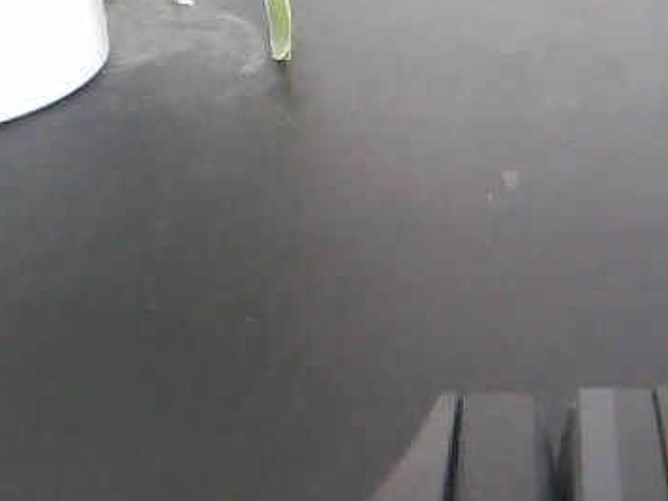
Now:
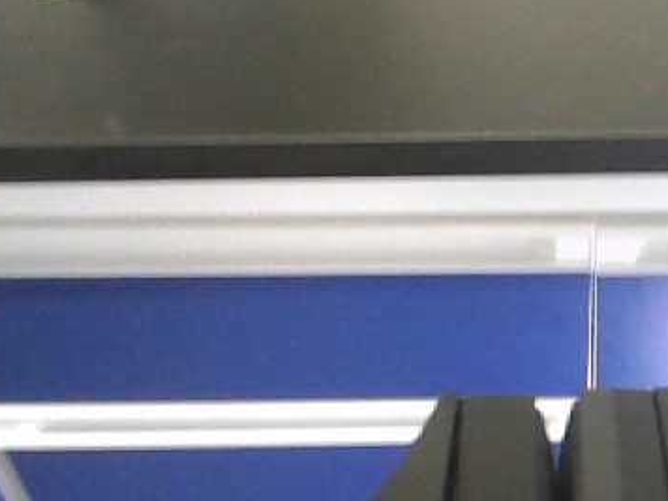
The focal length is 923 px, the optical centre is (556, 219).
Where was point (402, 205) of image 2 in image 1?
out of view
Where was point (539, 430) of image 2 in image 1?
on the gripper
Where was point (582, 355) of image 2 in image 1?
out of view
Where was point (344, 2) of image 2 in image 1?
[187, 308]
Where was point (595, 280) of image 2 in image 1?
out of view
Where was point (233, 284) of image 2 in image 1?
out of view
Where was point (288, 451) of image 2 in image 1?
out of view
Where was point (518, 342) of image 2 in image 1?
out of view
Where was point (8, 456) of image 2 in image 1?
out of view
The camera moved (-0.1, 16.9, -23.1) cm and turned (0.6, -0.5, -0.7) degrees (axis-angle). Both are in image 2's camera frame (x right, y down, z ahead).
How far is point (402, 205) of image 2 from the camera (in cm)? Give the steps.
In image 1: out of view, so can't triangulate
Depth ≈ 47.7 cm
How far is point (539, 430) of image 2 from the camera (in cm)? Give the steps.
In image 1: it moves with the camera, so can't triangulate
Depth ≈ 11.2 cm
